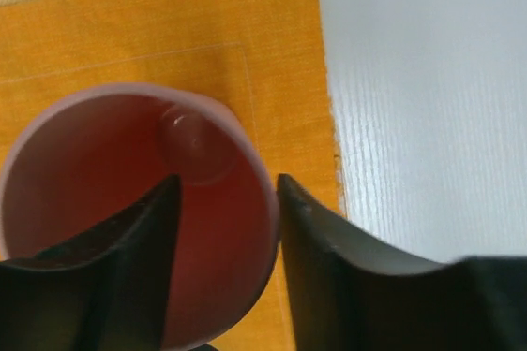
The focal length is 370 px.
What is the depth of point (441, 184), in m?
0.233
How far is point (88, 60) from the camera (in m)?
0.225
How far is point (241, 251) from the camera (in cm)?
14.5
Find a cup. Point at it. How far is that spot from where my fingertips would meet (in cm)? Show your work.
Where the fingertips would meet: pixel (227, 180), depth ≈ 14.9 cm
Cup: pixel (100, 146), depth ≈ 15.8 cm
Forward = object depth − fingertip depth = 15.8 − 14.9 = 0.9 cm
Right of the fingertips ≈ -5.5 cm
Down from the fingertips ≈ -1.3 cm
Total distance = √(forward² + right² + down²) = √(0.9² + (-5.5)² + (-1.3)²) = 5.7 cm
